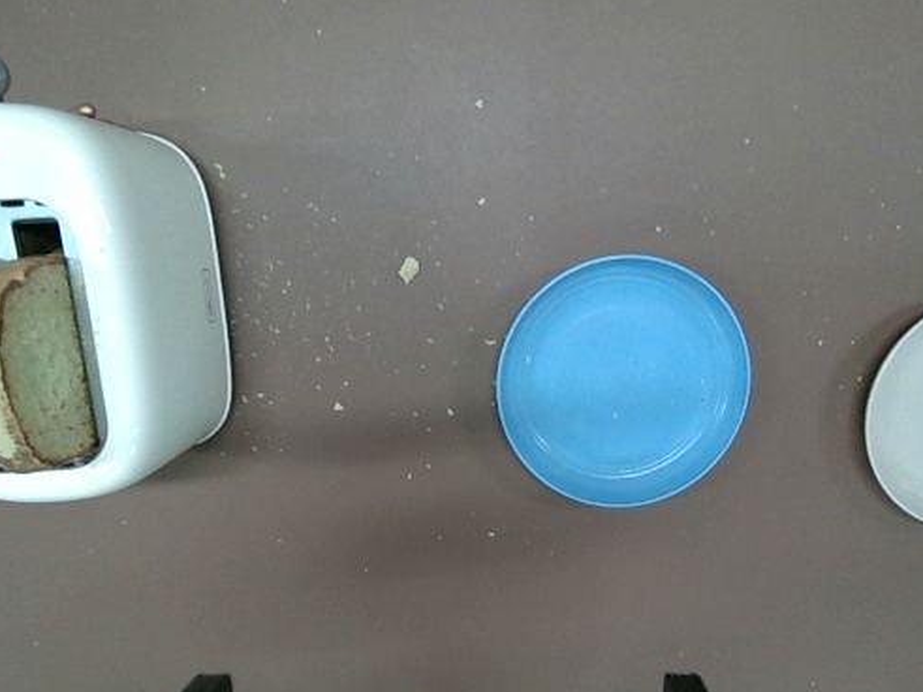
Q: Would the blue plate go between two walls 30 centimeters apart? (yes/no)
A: yes
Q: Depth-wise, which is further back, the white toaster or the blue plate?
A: the blue plate
